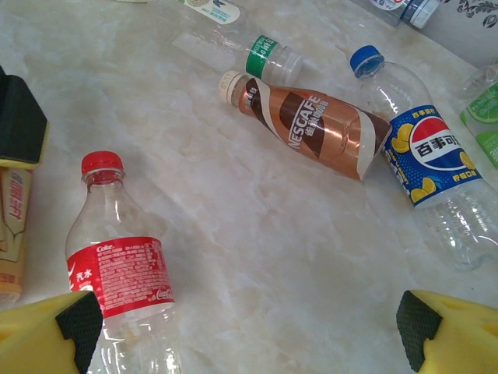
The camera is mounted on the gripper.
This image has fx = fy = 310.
From the viewpoint of the camera, is the blue-labelled cola bottle at 424,156 to the right or left of the red-labelled cola bottle at 117,273? Right
Is the end effector offset to the right relative to the brown coffee bottle at 311,125? Reply YES or NO. NO
Compared to the brown coffee bottle at 311,125, is the red-labelled cola bottle at 117,273 down or up on screen? Down
Using the blue-labelled cola bottle at 424,156 as the anchor, which vertical direction in the image is the red-labelled cola bottle at 117,273? Answer up or down. Down
moving the gripper 10 cm forward: do the fingertips end up short of the brown coffee bottle at 311,125? Reply YES or NO. YES
After a forward step of 4 cm, would the gripper's fingertips sit beyond the red-labelled cola bottle at 117,273? Reply YES or NO. NO
If the gripper were moved 30 cm forward, would its fingertips pass beyond the blue-labelled cola bottle at 424,156? Reply YES or NO. YES
